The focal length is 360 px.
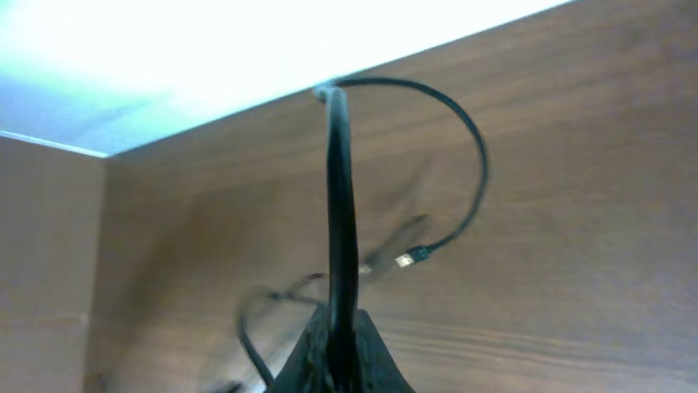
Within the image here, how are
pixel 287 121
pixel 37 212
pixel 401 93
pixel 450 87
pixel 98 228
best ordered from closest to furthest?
pixel 450 87
pixel 401 93
pixel 287 121
pixel 37 212
pixel 98 228

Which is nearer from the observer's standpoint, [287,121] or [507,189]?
[507,189]

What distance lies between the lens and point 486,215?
0.44 m

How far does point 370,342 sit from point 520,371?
409 millimetres

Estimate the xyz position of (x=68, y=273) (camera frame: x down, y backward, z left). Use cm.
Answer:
(19.1, -86.6, 68.6)

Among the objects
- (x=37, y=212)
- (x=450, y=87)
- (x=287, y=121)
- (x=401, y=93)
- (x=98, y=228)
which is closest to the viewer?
(x=450, y=87)

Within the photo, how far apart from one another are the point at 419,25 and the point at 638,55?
248 millimetres

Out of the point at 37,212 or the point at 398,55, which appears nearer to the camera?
the point at 398,55

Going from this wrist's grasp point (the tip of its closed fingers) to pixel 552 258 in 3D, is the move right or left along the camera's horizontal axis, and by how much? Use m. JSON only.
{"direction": "right", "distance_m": 0.232}

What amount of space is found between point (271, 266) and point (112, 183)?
0.61 meters

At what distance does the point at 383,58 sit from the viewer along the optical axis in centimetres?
54.4

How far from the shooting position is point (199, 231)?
72.1 cm

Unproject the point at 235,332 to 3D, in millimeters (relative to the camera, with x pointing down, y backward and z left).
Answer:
(242, -627, 197)

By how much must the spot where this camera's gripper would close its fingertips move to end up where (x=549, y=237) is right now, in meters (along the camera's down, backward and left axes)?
(0.012, -0.305, -0.231)

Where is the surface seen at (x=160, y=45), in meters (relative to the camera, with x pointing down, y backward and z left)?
(-0.216, -0.503, 0.265)

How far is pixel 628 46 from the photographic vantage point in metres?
0.39

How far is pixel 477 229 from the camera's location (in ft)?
1.45

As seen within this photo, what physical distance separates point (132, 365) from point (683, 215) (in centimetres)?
96.9

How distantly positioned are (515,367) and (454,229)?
17.0 centimetres

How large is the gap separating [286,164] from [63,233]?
2.162 feet

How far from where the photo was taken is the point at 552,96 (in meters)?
0.42

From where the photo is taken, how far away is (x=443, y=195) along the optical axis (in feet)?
1.55

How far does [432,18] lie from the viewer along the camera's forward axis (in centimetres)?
45.5

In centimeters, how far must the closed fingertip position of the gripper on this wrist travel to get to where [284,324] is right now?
51.9

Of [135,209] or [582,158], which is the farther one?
[135,209]

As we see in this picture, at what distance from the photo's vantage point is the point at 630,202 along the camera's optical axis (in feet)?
1.20

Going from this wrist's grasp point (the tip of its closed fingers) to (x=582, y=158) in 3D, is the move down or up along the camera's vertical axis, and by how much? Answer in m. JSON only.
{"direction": "up", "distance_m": 0.077}
